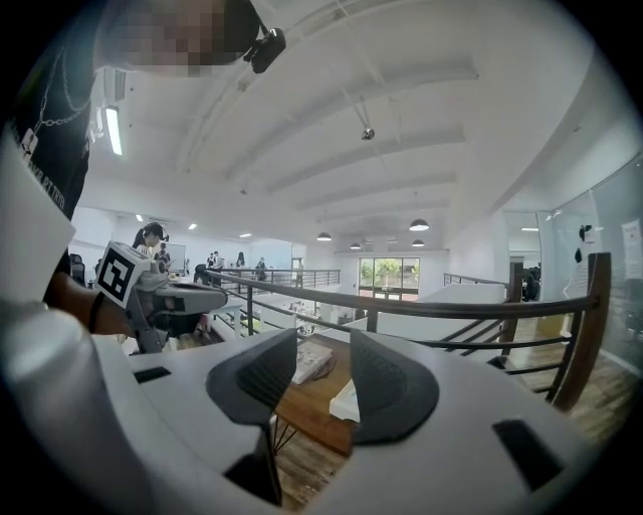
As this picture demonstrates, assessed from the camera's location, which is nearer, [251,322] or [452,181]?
[251,322]

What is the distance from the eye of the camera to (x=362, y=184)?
4.635 m

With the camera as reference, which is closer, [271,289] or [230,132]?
[271,289]

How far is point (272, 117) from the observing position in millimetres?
2147

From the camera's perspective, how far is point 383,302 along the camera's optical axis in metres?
0.865

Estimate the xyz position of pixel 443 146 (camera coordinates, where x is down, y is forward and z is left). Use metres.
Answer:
(-2.410, 2.389, -2.666)

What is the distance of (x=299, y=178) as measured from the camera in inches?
169.23

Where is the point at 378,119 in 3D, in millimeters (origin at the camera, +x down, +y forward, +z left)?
(-2543, 2178, -1032)

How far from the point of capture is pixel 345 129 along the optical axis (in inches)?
100.50

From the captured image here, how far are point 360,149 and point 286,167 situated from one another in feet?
6.788

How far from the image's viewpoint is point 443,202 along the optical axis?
14.728ft

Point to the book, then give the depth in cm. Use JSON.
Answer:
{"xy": [312, 361], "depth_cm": 63.6}

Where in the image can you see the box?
(347, 401)

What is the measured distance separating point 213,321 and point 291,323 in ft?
8.184

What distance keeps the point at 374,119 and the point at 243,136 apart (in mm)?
2666

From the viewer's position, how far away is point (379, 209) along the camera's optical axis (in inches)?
225.44

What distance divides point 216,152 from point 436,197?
6.790m

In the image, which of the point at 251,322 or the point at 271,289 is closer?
the point at 271,289

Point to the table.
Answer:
[306,403]

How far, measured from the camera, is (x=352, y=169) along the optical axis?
386.0 cm
